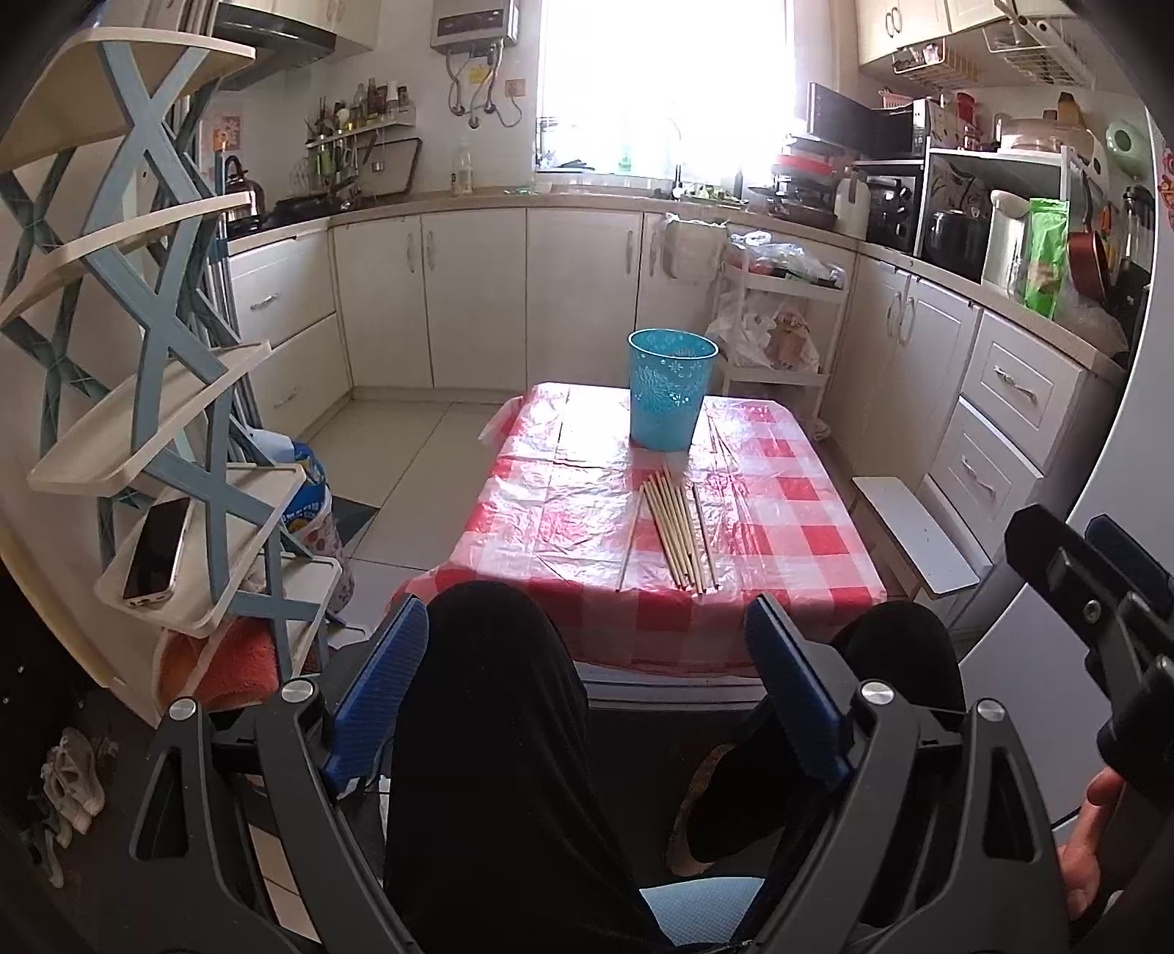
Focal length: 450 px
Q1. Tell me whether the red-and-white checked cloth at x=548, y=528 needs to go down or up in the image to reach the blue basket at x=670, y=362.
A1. Up

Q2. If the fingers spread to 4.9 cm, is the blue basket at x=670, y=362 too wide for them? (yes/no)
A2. Yes

